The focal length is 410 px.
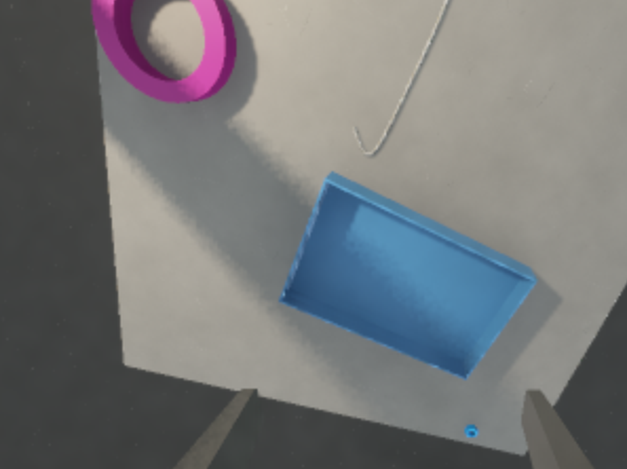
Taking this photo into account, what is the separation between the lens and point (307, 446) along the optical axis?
5.132ft

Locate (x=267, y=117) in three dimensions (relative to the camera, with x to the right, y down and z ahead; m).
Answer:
(-0.037, -0.109, 0.435)

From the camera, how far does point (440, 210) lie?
41.8cm

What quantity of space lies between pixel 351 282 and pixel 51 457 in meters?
2.04

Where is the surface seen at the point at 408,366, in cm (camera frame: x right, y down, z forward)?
(12.4, 17.0, 49.3)

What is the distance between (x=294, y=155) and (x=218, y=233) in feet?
0.42

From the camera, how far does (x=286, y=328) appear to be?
51.7 cm

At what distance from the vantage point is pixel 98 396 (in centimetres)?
169.6

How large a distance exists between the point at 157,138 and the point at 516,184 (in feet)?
1.19

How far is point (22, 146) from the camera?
1.38 m

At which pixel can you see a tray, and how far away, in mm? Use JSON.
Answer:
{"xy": [402, 279], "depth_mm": 452}

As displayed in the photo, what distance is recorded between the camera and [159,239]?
1.687 ft

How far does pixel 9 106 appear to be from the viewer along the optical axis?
52.86 inches

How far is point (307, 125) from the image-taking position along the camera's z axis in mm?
427
